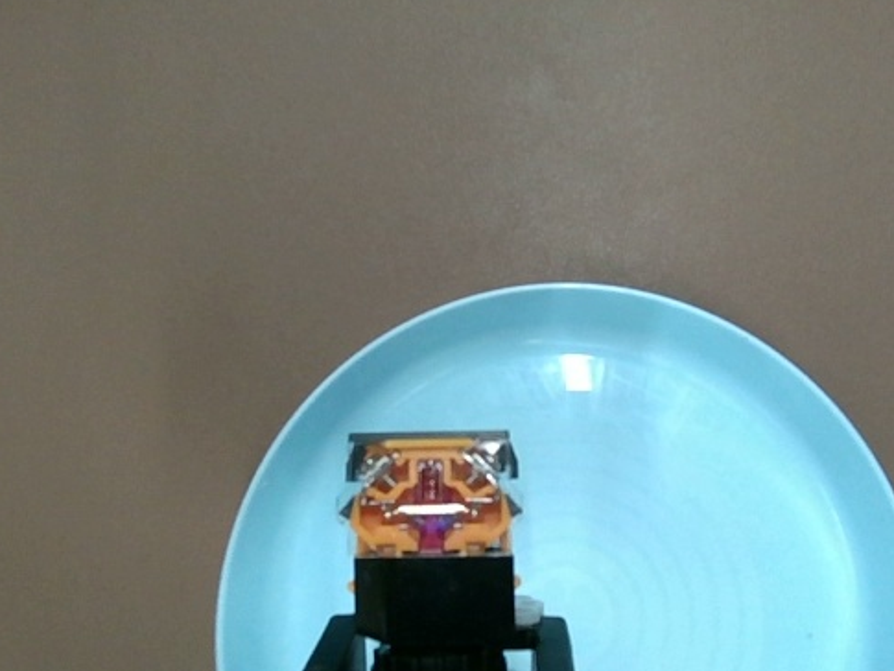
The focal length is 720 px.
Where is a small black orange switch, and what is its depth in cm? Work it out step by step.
Pixel: (432, 559)
Opposite edges: (357, 609), (515, 599)
Size in the image = sqrt((515 - 357)^2 + (609 - 599)^2) = 158 px
Real size: about 3.1 cm
Depth = focal length * real size / size in the image = 720 * 3.1 / 158 = 14.1 cm
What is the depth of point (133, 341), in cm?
21.8
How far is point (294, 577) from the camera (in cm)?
20.2
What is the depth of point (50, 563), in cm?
21.3
